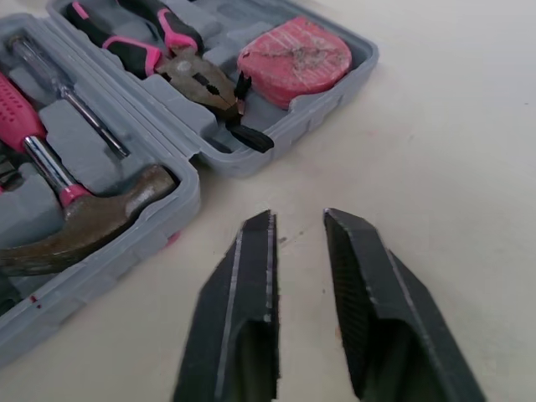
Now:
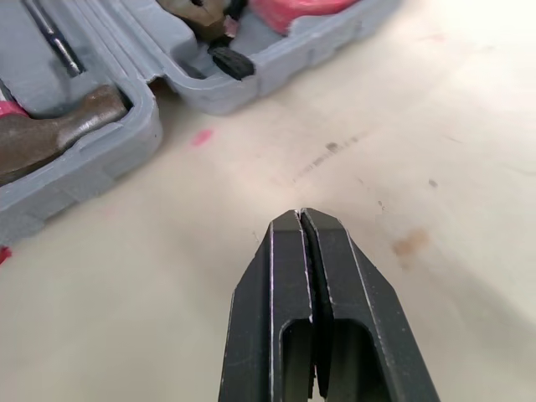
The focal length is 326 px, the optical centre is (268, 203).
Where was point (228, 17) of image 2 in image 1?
[236, 98]
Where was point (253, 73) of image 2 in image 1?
[273, 146]
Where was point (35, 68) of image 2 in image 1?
[93, 156]
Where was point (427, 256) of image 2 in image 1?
[421, 268]
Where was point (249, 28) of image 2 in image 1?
[253, 105]
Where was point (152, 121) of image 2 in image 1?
[198, 190]
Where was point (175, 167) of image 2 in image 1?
[215, 223]
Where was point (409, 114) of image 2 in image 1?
[388, 161]
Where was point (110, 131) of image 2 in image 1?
[169, 201]
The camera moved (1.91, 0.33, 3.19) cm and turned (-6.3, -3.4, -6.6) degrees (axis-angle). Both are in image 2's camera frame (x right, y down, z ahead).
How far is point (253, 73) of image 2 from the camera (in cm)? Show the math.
Same point in image 1: (273, 146)
Lens distortion: small
Corrected for the turn = (273, 146) rotated by (6.3, 3.4, 6.6) degrees = (302, 110)
Shift in x = 302 - 253 = 49 px
Pixels from centre = 302 - 268 = 34 px
Depth = (focal length × move right - pixels from centre × move ahead) / shift = (326 × 1.91 - 34 × 3.19) / 49 = (622.66 - 108.46) / 49 = 514.2 / 49 = 10.5 cm
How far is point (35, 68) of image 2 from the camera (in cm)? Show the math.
Same point in image 1: (93, 156)
Lens distortion: small
Corrected for the turn = (93, 156) rotated by (6.3, 3.4, 6.6) degrees = (122, 102)
Shift in x = 122 - 35 = 87 px
Pixels from centre = 122 - 268 = -146 px
Depth = (focal length × move right - pixels from centre × move ahead) / shift = (326 × 1.91 - (-146) × 3.19) / 87 = (622.66 - (-465.74)) / 87 = 1088.4 / 87 = 12.5 cm
